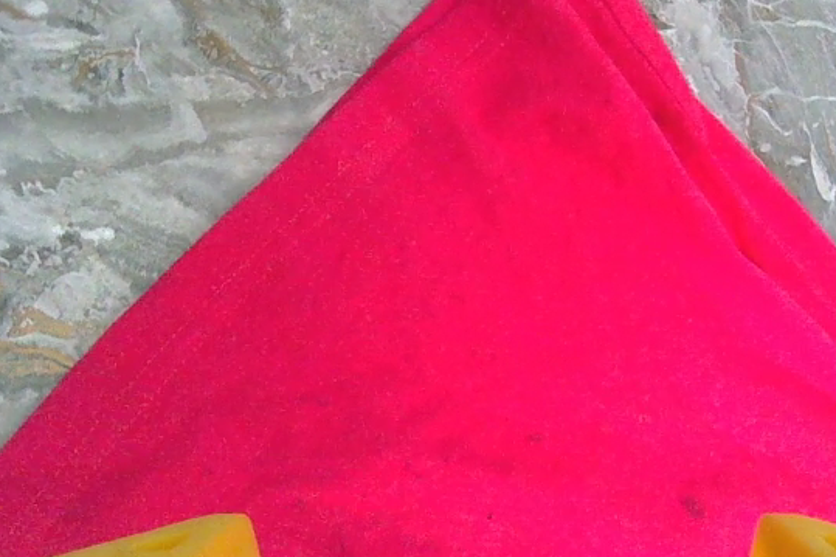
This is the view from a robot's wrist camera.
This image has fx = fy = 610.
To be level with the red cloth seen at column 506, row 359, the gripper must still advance 12.1 centimeters.
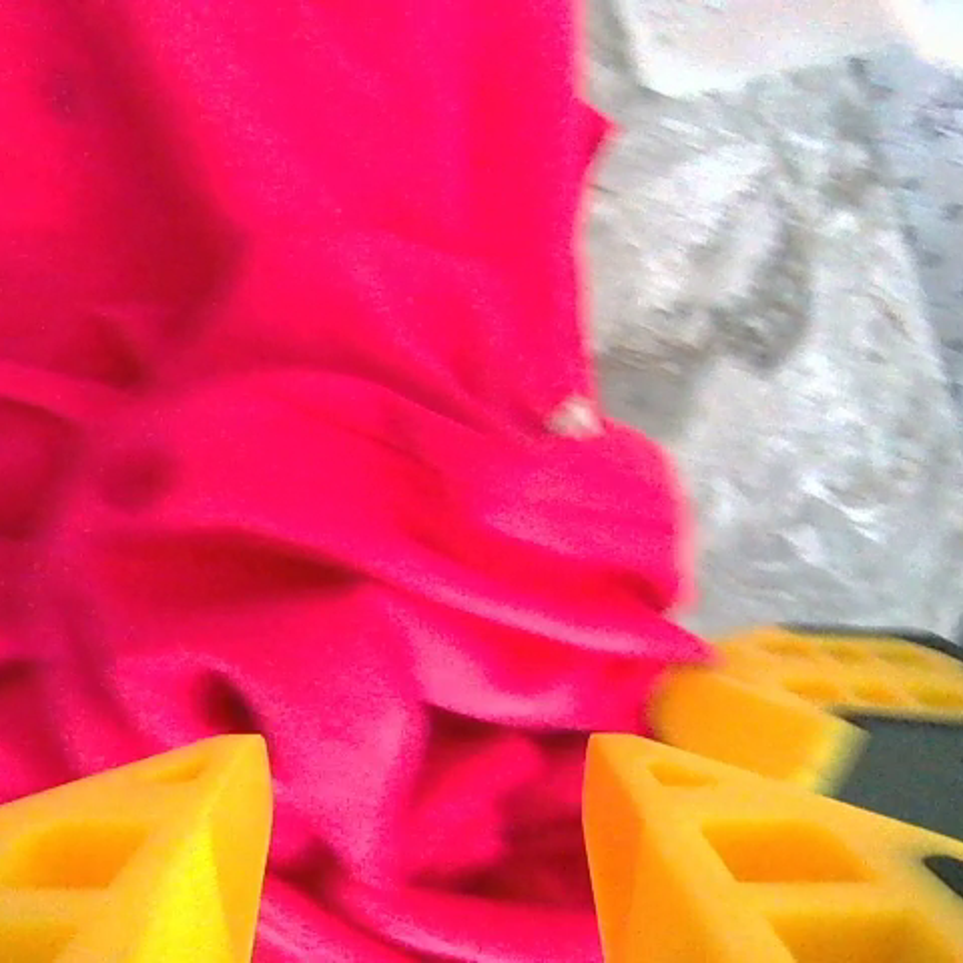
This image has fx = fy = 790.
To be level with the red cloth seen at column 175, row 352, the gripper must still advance 8.9 centimeters.
